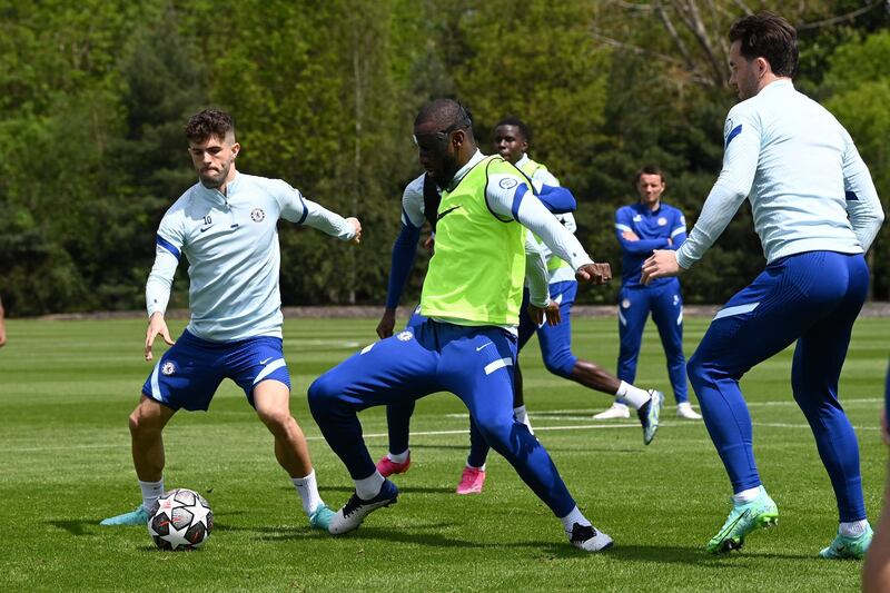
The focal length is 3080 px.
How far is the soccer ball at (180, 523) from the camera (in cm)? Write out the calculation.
Opposite edges: (148, 520), (213, 520)
True span ≈ 31.8 cm
Span in the image = 213 - 148 = 65 px
Distance from the camera = focal length × true span / span in the image = 3080 × 31.8 / 65 = 1506.8 cm
